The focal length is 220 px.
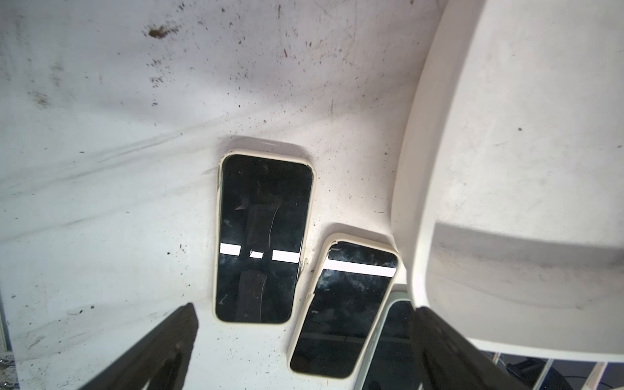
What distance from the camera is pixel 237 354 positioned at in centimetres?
23.4

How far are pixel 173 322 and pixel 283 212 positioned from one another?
11.4cm

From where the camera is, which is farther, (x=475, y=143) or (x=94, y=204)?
(x=475, y=143)

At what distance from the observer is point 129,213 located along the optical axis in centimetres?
17.9

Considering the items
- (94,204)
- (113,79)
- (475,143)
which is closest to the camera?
(113,79)

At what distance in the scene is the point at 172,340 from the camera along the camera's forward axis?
77 mm

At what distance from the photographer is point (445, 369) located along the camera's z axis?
8.1cm

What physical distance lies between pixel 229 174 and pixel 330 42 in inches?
4.71

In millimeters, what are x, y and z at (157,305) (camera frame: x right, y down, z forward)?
(-145, 97, 205)

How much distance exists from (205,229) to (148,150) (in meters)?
0.07

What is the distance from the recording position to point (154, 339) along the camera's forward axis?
7.2 cm

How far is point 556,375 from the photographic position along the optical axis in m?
0.30

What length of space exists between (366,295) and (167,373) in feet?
0.60

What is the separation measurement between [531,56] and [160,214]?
12.97 inches

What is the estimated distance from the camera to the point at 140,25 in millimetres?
147

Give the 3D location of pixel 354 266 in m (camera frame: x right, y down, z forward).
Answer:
(0.040, 0.063, 0.212)

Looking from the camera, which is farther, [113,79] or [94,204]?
[94,204]

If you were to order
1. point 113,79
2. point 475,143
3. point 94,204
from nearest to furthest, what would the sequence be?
point 113,79 < point 94,204 < point 475,143

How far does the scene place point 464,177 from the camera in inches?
8.18

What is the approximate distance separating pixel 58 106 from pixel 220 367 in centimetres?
25.8

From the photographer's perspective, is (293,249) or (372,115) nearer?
(372,115)

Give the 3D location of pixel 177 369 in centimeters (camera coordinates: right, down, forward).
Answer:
(-5.0, 6.1, 8.2)

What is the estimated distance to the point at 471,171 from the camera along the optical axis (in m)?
0.21
